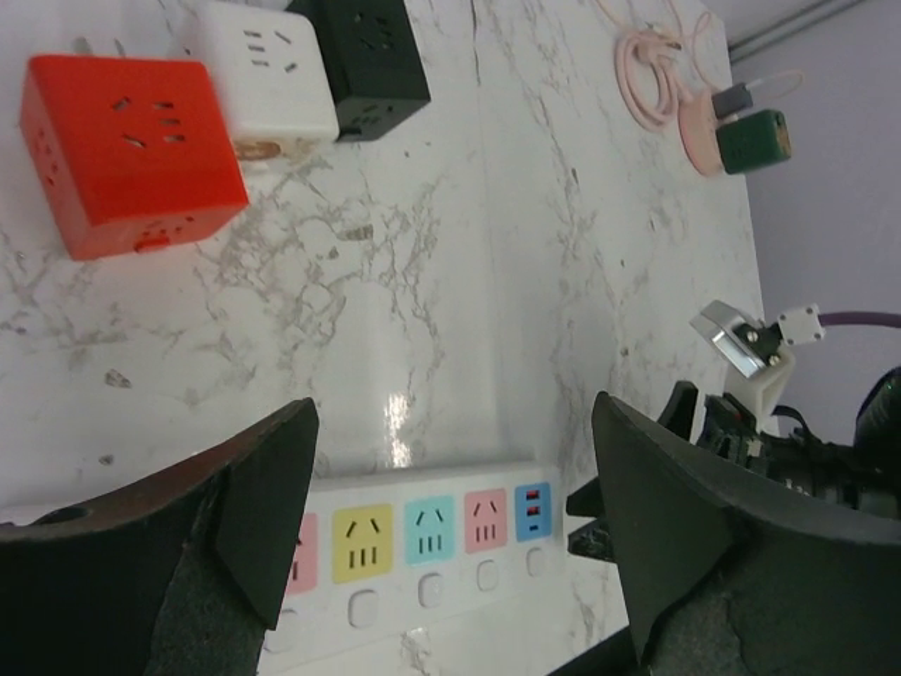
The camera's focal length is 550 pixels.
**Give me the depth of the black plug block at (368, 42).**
Approx. 27.3 centimetres.

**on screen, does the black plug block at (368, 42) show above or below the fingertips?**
Above.

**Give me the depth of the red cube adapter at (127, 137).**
Approx. 19.6 centimetres.

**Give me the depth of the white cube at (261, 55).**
Approx. 23.6 centimetres.

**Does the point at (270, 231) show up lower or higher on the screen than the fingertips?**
Higher.

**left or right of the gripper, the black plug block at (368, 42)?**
Left.

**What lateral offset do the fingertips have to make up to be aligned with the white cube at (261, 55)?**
8.3 centimetres left.

